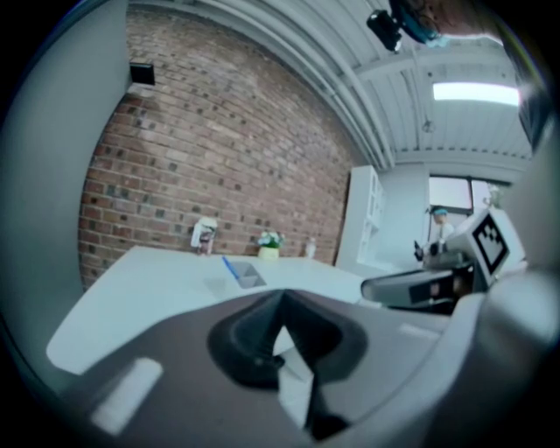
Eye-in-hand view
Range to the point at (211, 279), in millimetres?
403 millimetres
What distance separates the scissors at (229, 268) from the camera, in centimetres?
31.5 centimetres
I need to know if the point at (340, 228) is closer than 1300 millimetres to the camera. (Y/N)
N
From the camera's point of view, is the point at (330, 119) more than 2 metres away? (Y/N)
N
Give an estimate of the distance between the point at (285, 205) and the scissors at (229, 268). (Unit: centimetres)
71.7 centimetres
